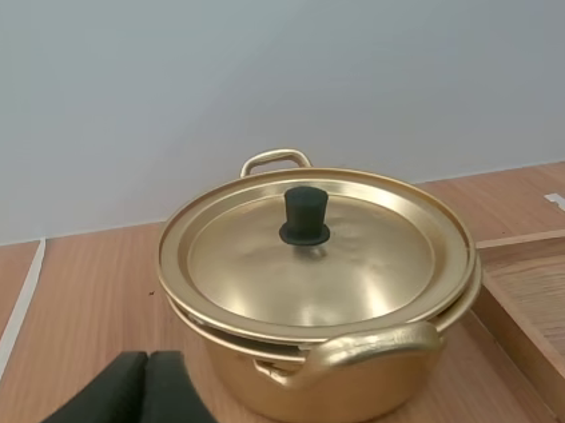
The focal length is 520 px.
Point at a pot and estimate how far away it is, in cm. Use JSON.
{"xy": [322, 280], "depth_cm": 25.6}
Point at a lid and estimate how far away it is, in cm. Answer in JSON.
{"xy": [306, 254], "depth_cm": 27.3}
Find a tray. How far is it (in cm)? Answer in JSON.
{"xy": [553, 303], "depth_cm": 31.6}
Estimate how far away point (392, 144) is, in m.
0.475
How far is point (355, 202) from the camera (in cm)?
33.0
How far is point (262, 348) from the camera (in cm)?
23.3
